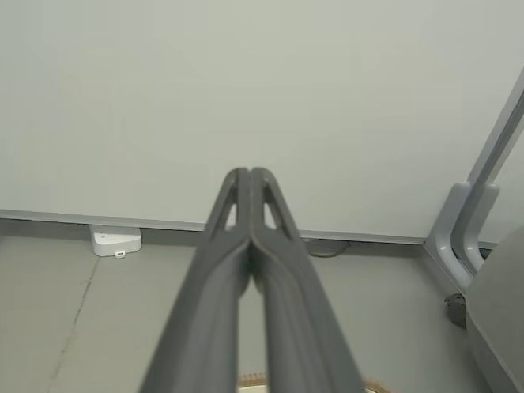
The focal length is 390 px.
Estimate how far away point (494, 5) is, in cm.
65.1
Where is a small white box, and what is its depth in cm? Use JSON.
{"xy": [114, 240], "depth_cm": 77.6}
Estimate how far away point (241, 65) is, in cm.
64.8
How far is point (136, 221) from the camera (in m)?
0.772
